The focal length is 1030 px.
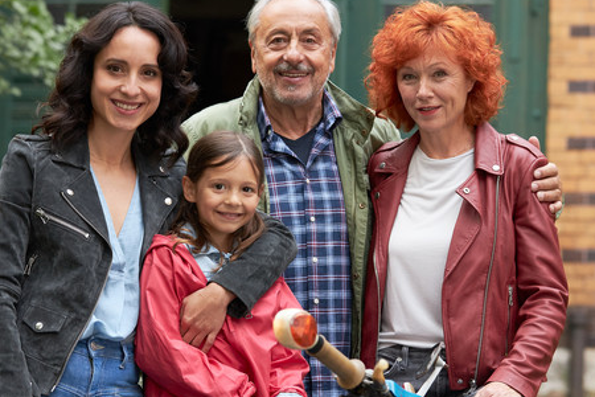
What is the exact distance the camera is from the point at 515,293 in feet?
8.76

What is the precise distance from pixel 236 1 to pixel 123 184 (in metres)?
9.02

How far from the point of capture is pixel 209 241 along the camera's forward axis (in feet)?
8.37

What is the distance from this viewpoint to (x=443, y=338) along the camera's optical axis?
2643 millimetres

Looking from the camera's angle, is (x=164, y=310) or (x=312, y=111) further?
(x=312, y=111)

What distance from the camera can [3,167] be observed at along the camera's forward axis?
2374mm

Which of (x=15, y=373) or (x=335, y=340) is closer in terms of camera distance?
(x=15, y=373)

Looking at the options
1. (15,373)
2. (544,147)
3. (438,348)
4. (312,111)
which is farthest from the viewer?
(544,147)

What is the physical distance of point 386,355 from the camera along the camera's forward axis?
270cm

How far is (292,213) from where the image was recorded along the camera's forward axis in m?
2.93

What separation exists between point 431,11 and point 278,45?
47 cm

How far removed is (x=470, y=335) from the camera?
2598 millimetres

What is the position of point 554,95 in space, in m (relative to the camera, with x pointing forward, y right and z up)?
(6.89, 1.70, 0.68)

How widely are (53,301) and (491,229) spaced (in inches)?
43.6

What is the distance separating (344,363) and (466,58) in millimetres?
1131

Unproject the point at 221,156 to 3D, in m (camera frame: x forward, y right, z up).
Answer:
(2.51, -0.18, 0.10)

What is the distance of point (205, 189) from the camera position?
99.3 inches

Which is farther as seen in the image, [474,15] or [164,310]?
[474,15]

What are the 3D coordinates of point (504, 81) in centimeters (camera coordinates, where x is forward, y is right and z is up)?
(289, 57, 32)

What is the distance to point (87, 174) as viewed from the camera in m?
2.43

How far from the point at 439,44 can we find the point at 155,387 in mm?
1147

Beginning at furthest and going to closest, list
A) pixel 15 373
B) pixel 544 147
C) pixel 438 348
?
pixel 544 147, pixel 438 348, pixel 15 373

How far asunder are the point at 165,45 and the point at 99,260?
1.83 ft
